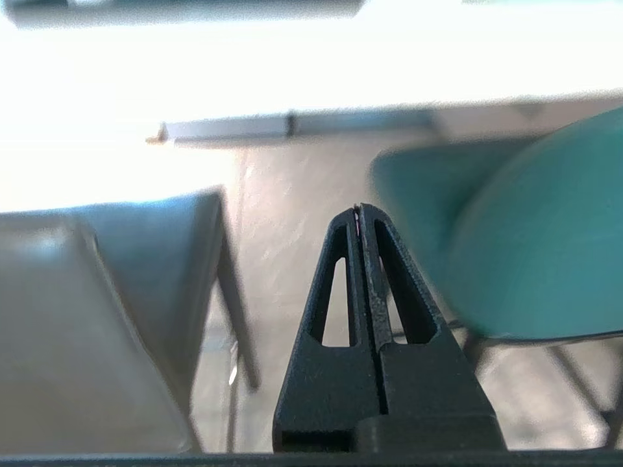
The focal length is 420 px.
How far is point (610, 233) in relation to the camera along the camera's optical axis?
335mm

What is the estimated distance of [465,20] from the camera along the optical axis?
13.49 inches

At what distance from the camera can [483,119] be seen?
1.609 meters

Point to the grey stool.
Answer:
[4, 311]

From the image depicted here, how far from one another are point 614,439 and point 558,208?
2.171ft

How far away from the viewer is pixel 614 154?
0.933 feet

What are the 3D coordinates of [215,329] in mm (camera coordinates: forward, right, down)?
(1205, -273, 275)

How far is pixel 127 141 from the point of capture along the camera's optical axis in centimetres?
218.0

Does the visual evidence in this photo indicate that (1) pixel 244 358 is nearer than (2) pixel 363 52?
No

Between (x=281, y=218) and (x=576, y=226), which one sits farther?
(x=281, y=218)

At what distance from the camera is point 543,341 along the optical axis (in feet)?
1.571

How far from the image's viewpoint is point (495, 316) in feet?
1.460

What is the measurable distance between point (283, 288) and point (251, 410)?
41.5cm

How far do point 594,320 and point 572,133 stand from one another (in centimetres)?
24.9

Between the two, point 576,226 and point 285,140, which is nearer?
point 576,226

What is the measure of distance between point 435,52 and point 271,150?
71.85 inches

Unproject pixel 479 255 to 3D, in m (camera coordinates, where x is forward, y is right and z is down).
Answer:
(0.410, 0.166, 0.021)

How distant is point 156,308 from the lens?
0.484 meters
